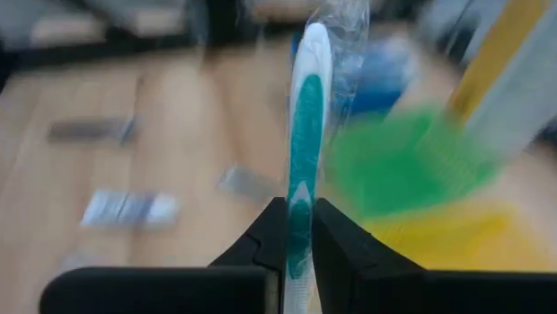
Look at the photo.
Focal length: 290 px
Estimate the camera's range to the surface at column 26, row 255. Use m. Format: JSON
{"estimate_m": 0.277}
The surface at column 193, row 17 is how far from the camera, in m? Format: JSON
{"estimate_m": 0.542}
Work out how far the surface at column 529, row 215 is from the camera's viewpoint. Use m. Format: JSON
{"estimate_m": 0.326}
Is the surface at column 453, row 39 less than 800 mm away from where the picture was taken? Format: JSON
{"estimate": true}
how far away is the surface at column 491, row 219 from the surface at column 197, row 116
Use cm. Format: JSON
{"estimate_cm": 36.4}
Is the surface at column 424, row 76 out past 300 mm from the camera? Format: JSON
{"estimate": true}
